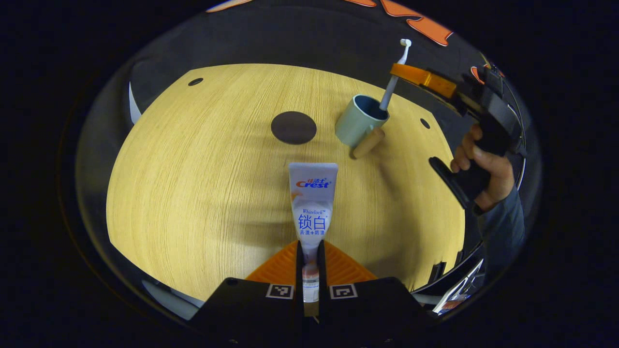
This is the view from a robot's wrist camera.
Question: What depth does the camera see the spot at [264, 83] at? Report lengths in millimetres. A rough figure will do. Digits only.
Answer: 432

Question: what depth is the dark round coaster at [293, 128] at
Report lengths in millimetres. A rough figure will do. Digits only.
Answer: 362

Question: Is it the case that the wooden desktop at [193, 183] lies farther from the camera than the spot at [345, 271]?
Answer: Yes.

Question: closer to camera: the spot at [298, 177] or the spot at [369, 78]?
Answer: spot at [298, 177]

